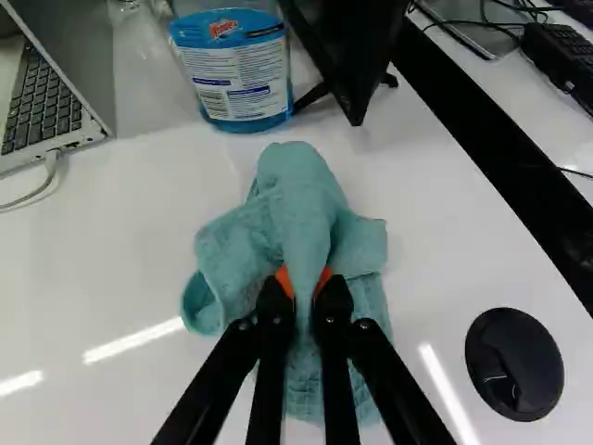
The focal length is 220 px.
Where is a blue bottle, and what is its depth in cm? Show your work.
Pixel: (235, 69)
Edge pixels: (189, 75), (289, 65)
Size in the image = sqrt((289 - 189)^2 + (75 - 65)^2) = 100 px
Real size ≈ 9.5 cm
Distance = focal length * real size / size in the image = 220 * 9.5 / 100 = 20.9 cm
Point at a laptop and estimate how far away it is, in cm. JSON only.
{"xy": [56, 88], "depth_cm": 28.0}
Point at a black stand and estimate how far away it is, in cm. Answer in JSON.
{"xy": [346, 55], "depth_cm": 19.6}
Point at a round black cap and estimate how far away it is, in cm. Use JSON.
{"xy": [513, 363], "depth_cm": 18.2}
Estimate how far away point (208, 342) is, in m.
0.189
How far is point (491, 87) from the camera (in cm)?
30.0
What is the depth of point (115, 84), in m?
0.306
